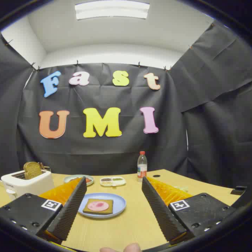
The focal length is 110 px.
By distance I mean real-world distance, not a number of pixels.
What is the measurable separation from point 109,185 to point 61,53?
6.780 feet

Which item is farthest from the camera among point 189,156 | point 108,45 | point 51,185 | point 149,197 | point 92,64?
point 108,45

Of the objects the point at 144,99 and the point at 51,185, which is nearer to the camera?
the point at 51,185

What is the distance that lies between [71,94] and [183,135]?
4.238 ft

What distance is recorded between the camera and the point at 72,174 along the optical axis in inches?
33.26

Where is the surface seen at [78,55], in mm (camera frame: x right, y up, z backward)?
(-664, 1176, -1204)

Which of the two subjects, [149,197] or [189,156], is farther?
[189,156]

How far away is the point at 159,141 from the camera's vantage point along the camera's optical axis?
1105 millimetres

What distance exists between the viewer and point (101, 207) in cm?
28.8

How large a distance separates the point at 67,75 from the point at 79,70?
0.544ft

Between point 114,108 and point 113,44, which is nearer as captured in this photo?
point 114,108

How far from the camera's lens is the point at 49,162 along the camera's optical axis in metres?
0.816

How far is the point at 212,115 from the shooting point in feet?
2.622

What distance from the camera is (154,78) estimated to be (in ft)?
4.125

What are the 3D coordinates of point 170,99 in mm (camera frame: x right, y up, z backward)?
(519, 345, -1201)

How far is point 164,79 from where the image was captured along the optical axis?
4.156 feet

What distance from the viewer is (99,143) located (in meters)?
0.987

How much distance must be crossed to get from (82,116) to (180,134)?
3.356 feet

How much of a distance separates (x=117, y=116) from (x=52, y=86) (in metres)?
0.841

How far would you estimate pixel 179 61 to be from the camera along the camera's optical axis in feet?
3.678

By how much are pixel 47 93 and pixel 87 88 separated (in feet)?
1.537

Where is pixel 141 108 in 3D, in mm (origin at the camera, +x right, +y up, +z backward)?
(161, 213, -1143)

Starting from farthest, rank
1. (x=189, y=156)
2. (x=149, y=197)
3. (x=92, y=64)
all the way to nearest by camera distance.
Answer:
(x=92, y=64) → (x=189, y=156) → (x=149, y=197)
